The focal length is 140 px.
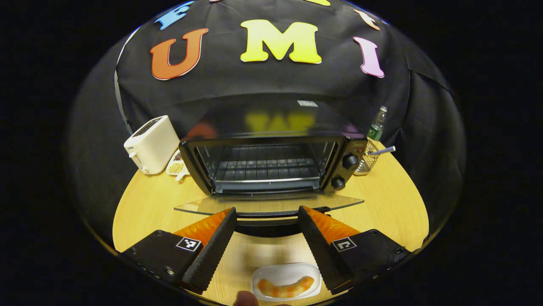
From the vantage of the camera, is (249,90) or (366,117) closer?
(249,90)

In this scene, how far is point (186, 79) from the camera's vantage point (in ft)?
1.33

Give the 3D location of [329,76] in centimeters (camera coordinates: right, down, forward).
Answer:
(26.6, -40.7, 47.3)

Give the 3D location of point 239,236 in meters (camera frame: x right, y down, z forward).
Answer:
(-0.065, 0.186, 0.228)

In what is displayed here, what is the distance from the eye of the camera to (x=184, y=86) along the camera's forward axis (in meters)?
0.42

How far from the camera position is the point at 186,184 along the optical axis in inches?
13.09

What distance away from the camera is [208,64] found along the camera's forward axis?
39.3 centimetres

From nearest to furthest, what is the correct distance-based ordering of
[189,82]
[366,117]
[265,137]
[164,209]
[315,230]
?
[315,230] < [265,137] < [164,209] < [189,82] < [366,117]

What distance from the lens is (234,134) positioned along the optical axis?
0.19 metres

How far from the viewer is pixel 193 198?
29.8cm

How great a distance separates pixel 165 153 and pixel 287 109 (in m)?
0.43

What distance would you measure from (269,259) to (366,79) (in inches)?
32.56

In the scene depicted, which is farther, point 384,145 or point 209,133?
point 384,145

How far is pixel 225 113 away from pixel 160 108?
1.596ft

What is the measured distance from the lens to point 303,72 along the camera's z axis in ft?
1.54

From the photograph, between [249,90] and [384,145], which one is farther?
[384,145]

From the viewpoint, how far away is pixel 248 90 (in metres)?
0.50

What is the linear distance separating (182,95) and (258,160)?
48.4cm

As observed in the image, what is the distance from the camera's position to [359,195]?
0.960 ft

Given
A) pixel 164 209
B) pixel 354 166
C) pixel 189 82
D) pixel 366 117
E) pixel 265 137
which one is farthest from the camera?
pixel 366 117

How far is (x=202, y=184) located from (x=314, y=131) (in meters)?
0.24

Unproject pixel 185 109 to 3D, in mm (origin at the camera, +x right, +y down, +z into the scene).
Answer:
(-382, -238, 485)

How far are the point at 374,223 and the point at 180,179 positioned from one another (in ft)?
1.76
